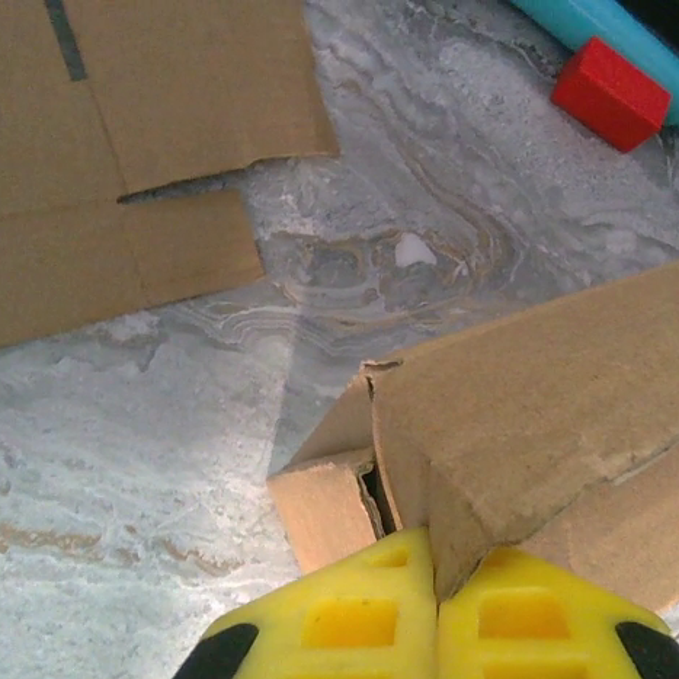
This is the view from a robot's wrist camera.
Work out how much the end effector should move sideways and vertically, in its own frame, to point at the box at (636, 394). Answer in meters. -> 0.035 meters to the right, 0.022 meters up.
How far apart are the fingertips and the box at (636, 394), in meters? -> Approx. 0.045 meters.
